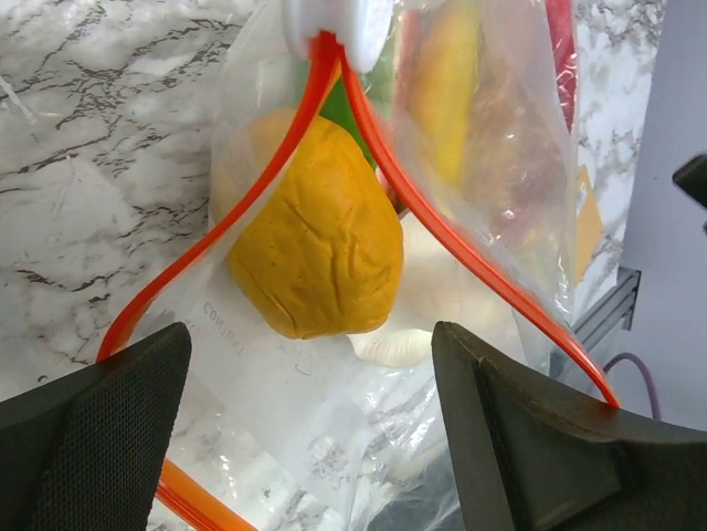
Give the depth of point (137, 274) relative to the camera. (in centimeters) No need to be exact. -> Depth: 17 cm.
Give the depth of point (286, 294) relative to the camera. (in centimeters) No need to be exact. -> Depth: 15 cm.
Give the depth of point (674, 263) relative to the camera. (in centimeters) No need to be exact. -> Depth: 60 cm.
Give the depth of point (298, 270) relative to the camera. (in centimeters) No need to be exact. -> Depth: 15 cm.
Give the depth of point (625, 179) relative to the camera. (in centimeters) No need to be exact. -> Depth: 53 cm.
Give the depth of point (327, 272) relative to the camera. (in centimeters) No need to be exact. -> Depth: 14 cm.
